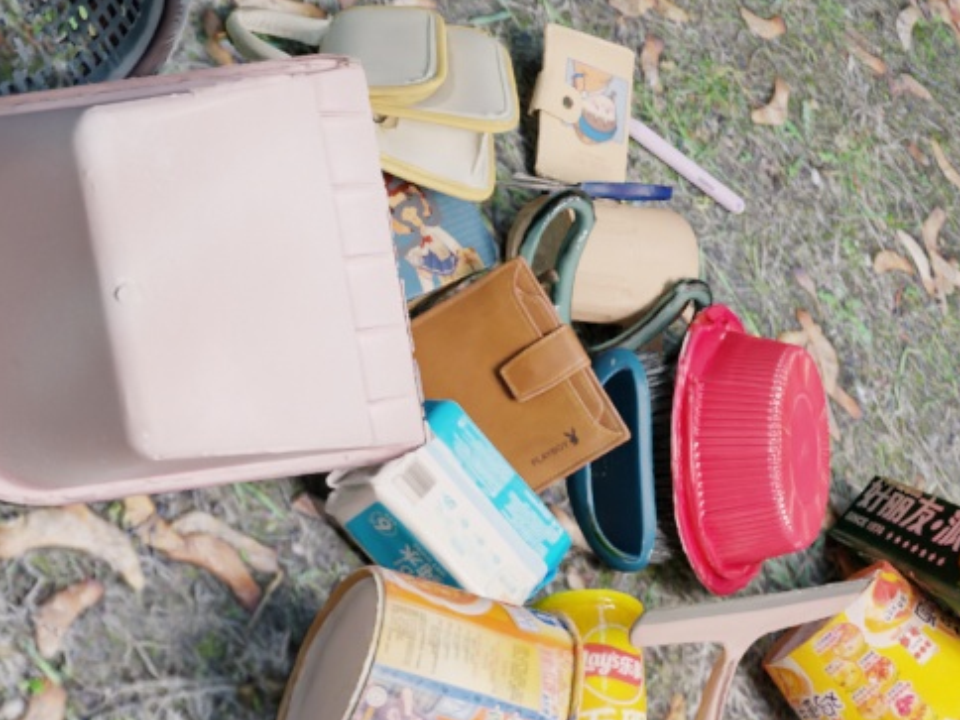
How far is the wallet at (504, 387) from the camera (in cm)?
110.2
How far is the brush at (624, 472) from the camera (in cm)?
115.0
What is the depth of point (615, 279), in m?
1.172
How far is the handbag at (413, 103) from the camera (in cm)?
110.7
